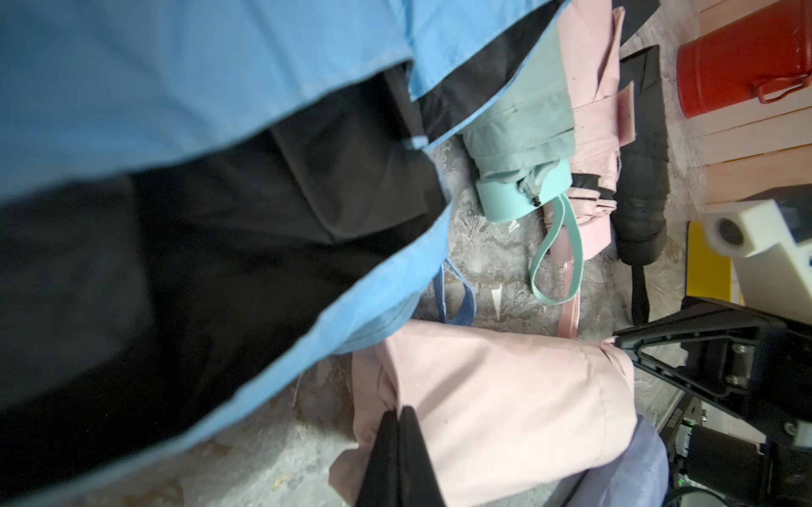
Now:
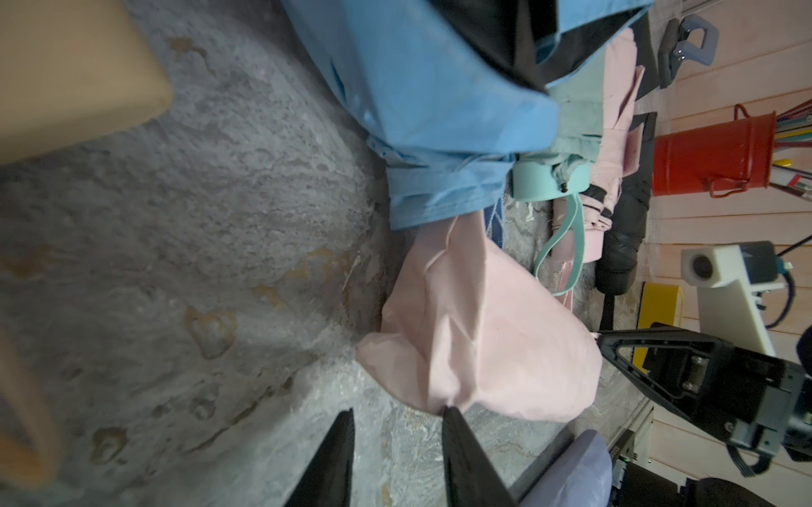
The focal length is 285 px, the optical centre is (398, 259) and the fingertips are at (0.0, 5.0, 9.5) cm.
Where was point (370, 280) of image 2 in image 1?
[324, 382]
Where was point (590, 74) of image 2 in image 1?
[542, 61]
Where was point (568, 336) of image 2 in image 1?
[566, 388]
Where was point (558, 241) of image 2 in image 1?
[553, 240]
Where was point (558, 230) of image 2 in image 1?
[552, 229]
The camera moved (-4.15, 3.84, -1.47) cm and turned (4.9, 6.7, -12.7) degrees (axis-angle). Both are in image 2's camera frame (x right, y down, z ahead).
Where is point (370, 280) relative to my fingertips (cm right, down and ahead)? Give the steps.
Match in image 1: (324, 382)
Lens distortion: small
Corrected for the turn = (324, 382) rotated by (-4.9, -6.7, 12.7) degrees = (253, 393)
Shift in x = 253 - 370 = -117 px
Pixels from centre = 253 - 398 = -145 px
Depth = (focal length * move right - pixels from centre * move ahead) / shift = (285 * (-4.15) - (-145) * (-1.47)) / (-117) = (-1182.75 - 213.15) / (-117) = -1395.9 / (-117) = 11.9 cm
Right of the camera = (x - centre x) * depth / focal length = (370 - 398) * 11.9 / 285 = -1.2 cm
Down from the camera = (y - centre y) * depth / focal length = (280 - 259) * 11.9 / 285 = 0.9 cm
From the fingertips = (right, down, depth) - fingertips = (-1.2, 0.9, 11.9) - (0.0, 5.0, 9.5) = (-1.2, -4.1, 2.4) cm
Would closing now pinch that exact spot? no
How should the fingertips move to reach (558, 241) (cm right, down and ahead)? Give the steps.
Match in image 1: (553, 240)
Lens distortion: small
Corrected for the turn = (553, 240) rotated by (-4.9, -6.7, 12.7) degrees = (511, 294)
Shift in y = 294 - 241 = 53 px
Pixels from centre = 294 - 259 = 35 px
Depth = (focal length * move down - pixels from centre * move ahead) / shift = (285 * 3.84 - 35 * (-1.47)) / 53 = (1094.4 - (-51.45)) / 53 = 1145.85 / 53 = 21.6 cm
Right of the camera = (x - centre x) * depth / focal length = (558 - 398) * 21.6 / 285 = 12.1 cm
Down from the camera = (y - centre y) * depth / focal length = (241 - 259) * 21.6 / 285 = -1.4 cm
From the fingertips = (right, down, depth) - fingertips = (12.1, -1.4, 21.6) - (0.0, 5.0, 9.5) = (12.1, -6.4, 12.1) cm
Would closing now pinch that exact spot? no
